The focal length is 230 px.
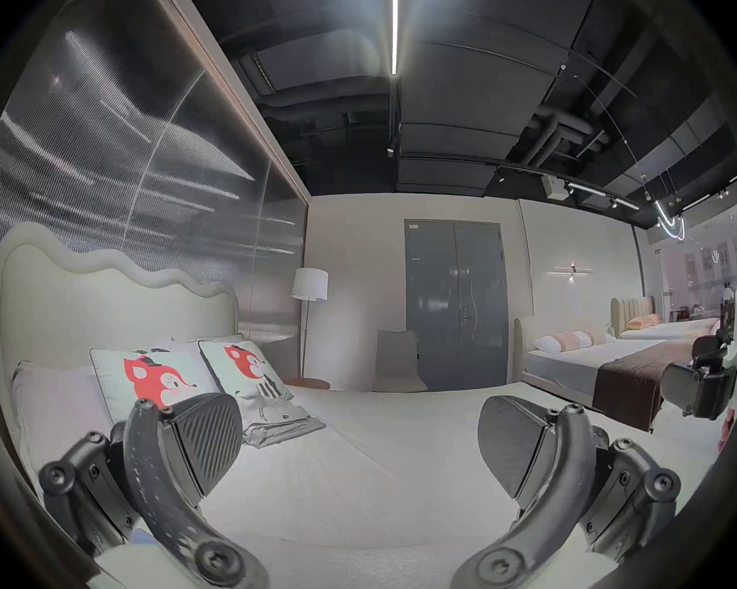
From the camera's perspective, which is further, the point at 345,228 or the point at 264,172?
the point at 345,228

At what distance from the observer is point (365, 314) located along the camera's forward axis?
2.920 meters

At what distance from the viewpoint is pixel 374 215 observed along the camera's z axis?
3.081 m

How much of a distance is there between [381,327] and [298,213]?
1.841 metres

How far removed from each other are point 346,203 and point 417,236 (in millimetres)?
1108

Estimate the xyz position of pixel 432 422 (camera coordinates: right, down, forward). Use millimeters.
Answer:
(272, 543, 860)

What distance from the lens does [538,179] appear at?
299.3 cm

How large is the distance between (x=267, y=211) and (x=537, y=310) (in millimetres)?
3623

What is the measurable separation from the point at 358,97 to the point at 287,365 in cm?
325.3

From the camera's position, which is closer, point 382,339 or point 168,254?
point 168,254

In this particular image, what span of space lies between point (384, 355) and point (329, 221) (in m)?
2.024

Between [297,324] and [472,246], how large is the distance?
254.5 centimetres

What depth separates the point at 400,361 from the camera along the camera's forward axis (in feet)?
6.729

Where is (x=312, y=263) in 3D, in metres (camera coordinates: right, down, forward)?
(-0.757, -0.421, 3.053)

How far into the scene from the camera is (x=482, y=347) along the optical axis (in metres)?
2.786

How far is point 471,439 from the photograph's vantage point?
675mm

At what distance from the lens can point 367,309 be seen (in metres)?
2.926

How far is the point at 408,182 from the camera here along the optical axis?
2892mm

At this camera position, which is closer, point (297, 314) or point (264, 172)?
point (264, 172)

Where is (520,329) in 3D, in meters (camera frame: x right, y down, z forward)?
(1.996, 0.466, 2.596)

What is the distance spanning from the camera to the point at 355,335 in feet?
9.494

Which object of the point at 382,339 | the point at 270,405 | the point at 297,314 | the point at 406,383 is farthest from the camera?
the point at 297,314

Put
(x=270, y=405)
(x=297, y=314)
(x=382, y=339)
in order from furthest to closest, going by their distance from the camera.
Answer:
1. (x=297, y=314)
2. (x=382, y=339)
3. (x=270, y=405)
